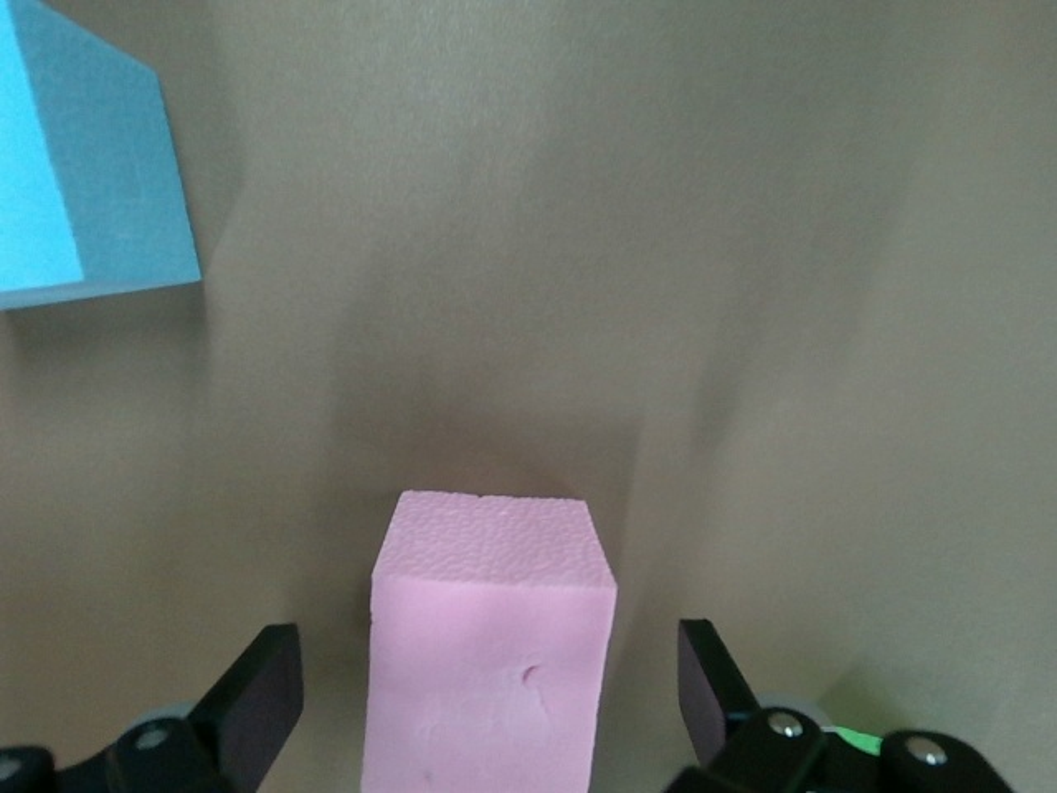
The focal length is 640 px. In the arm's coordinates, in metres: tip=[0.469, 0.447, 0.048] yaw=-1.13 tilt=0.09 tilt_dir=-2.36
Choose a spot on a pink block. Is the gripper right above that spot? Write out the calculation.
Pink block: at (492, 590)
Where the gripper would land: (490, 631)
Error right in the image ≈ 0.001 m
Error up in the image ≈ 0.017 m
Image right, in the arm's axes = (cos(yaw), sin(yaw)) = (cos(-1.13), sin(-1.13)) = (0.427, -0.904)
Image up, in the arm's axes = (-sin(yaw), cos(yaw)) = (0.904, 0.427)
Move = error right × image right + error up × image up = 0.001 × (0.427, -0.904) + 0.017 × (0.904, 0.427) = (0.016, 0.006) m
Target = tip + move = (0.469, 0.447) + (0.016, 0.006) = (0.485, 0.453) m
Distance to move = √(0.016² + 0.006²) = 0.017 m
Lined up (within 0.02 m)? 0.017 < 0.02, so yes
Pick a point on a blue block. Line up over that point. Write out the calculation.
Blue block: at (93, 210)
Where the gripper would land: (490, 631)
Error right in the image ≈ -0.085 m
Error up in the image ≈ 0.105 m
Image right, in the arm's axes = (cos(yaw), sin(yaw)) = (cos(-1.13), sin(-1.13)) = (0.427, -0.904)
Image up, in the arm's axes = (-sin(yaw), cos(yaw)) = (0.904, 0.427)
Move = error right × image right + error up × image up = -0.085 × (0.427, -0.904) + 0.105 × (0.904, 0.427) = (0.059, 0.122) m
Target = tip + move = (0.469, 0.447) + (0.059, 0.122) = (0.528, 0.569) m
Distance to move = √(0.059² + 0.122²) = 0.136 m
Lined up before the move (within 0.02 m)? 0.136 ≥ 0.02, so no
